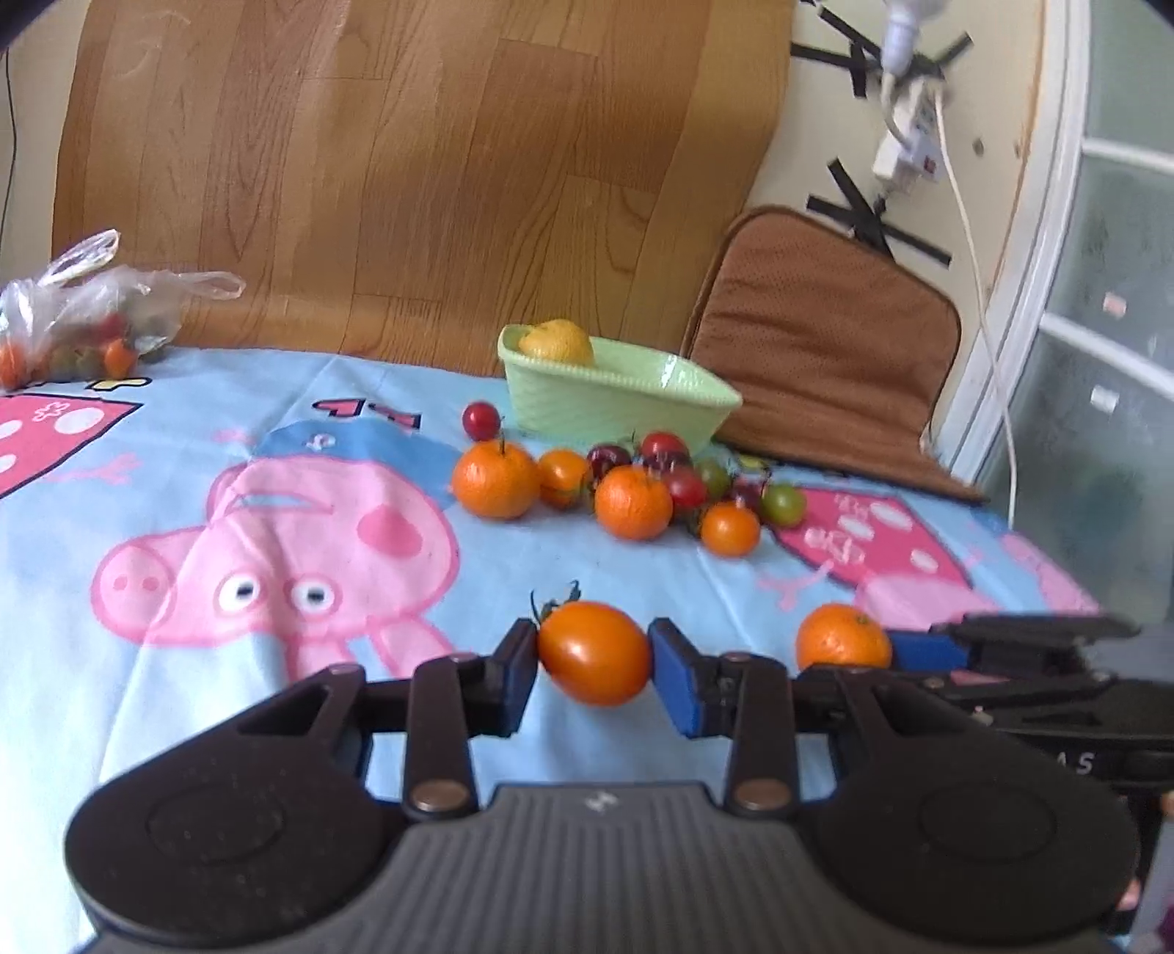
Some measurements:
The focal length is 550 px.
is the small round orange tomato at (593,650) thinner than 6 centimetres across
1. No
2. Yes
2.
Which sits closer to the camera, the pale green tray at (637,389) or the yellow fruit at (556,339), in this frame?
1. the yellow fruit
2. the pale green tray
2.
